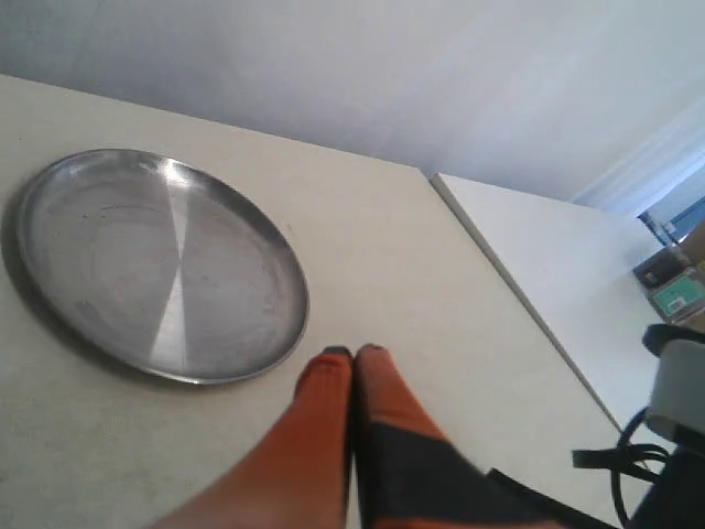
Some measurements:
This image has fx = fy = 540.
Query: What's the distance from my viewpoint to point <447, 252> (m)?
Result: 0.855 meters.
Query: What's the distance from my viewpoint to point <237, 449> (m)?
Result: 0.389 meters.
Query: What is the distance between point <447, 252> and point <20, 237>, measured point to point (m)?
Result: 0.610 meters.
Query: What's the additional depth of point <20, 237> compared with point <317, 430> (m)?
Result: 0.298 meters.
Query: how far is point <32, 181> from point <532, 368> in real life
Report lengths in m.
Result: 0.644 meters.
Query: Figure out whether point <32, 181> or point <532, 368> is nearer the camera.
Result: Point <32, 181>.
